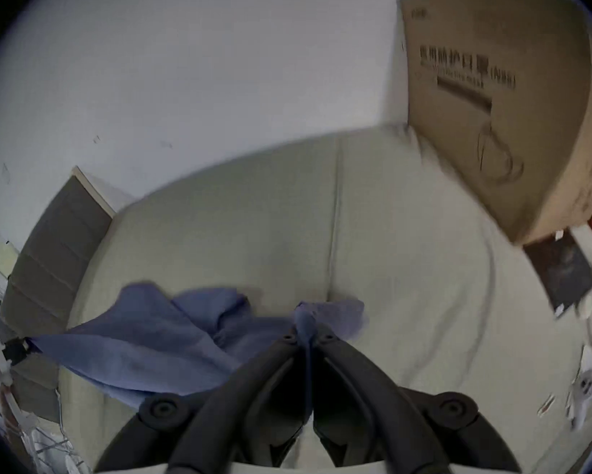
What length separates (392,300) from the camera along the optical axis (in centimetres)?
26.8

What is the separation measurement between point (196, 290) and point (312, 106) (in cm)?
64.8

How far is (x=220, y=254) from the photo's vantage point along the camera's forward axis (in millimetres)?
419

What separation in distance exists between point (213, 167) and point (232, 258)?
0.495 metres

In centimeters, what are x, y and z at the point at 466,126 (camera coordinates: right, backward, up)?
(39.7, -32.4, 26.7)

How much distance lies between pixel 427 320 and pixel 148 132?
1009 mm

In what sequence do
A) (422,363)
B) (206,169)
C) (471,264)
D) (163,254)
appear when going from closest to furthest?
1. (422,363)
2. (471,264)
3. (163,254)
4. (206,169)

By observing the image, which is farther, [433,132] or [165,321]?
[433,132]

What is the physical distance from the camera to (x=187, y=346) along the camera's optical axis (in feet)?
0.926

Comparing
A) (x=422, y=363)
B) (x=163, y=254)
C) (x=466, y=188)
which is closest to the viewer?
(x=422, y=363)

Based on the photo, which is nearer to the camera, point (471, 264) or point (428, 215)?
point (471, 264)

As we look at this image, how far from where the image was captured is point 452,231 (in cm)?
30.9

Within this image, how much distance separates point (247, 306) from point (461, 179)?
1.818 ft

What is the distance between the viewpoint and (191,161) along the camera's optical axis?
0.739 m

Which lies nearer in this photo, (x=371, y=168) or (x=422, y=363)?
(x=422, y=363)

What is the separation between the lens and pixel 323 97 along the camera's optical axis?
0.584 meters

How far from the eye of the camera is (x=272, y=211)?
1.517 ft

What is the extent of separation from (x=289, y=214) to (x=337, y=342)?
0.371 meters

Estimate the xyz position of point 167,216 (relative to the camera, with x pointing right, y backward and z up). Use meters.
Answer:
(-0.429, -0.600, 0.069)

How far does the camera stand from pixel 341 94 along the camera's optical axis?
572 millimetres

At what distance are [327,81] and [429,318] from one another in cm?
70.0

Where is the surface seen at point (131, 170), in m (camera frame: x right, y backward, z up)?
(-0.764, -0.722, 0.311)

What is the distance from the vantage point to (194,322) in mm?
323
